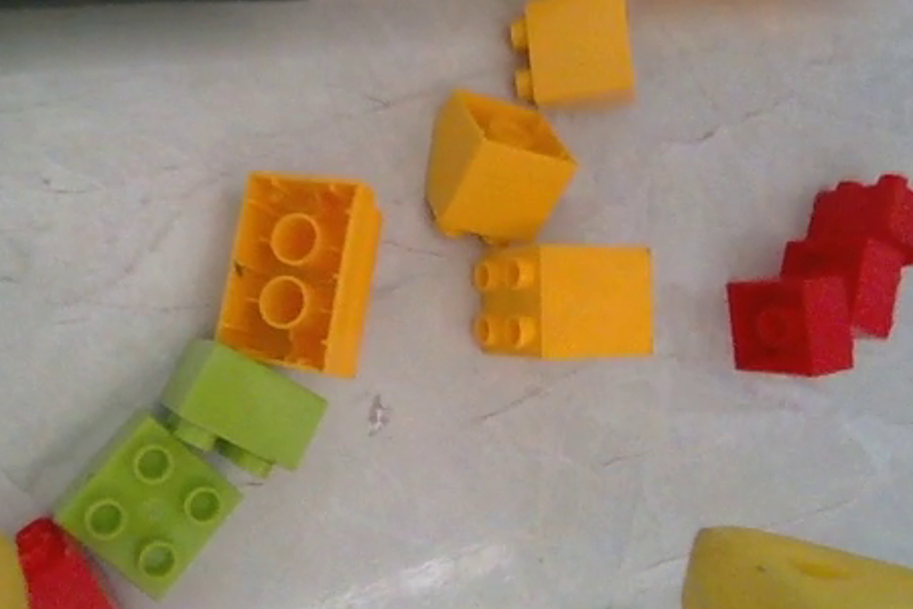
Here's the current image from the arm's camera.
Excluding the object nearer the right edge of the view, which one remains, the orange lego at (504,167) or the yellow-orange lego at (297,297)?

the yellow-orange lego

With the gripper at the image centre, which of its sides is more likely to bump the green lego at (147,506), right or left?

left

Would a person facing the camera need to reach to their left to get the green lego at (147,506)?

no

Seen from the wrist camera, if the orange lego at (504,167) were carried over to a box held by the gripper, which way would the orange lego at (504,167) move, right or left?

left

